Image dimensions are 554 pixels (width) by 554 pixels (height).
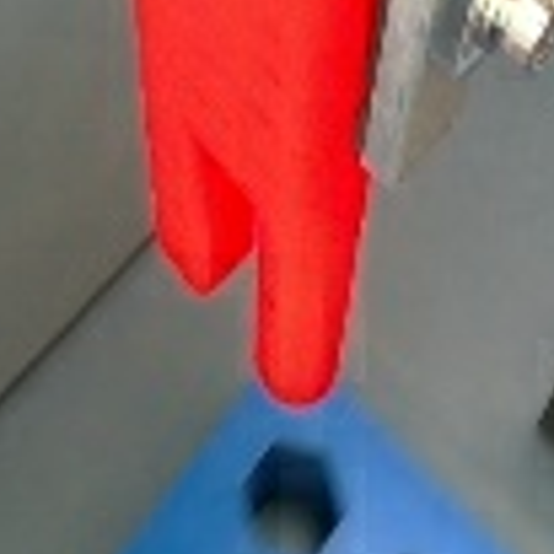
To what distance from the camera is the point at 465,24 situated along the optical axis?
11.8 centimetres

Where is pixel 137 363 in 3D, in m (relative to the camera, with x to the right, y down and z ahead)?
(-0.075, 0.034, 0.453)

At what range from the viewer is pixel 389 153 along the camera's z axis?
13.6cm

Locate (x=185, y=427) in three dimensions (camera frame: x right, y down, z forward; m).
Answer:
(-0.048, 0.058, 0.439)

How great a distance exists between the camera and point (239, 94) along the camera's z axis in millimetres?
147

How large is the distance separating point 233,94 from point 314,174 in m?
0.018

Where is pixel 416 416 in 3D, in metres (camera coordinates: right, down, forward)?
(0.072, 0.053, 0.448)

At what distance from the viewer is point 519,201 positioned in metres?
0.511

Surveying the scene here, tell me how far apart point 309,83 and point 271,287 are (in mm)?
51

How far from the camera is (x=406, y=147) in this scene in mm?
134

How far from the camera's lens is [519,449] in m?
0.443

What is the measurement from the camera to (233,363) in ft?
1.496

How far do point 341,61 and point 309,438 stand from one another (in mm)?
269

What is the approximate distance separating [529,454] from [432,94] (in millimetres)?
344

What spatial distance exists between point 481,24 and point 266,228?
0.059 metres

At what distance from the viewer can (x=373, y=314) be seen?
47.3 cm

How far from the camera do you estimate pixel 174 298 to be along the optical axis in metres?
0.471

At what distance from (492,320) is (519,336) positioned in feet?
0.050
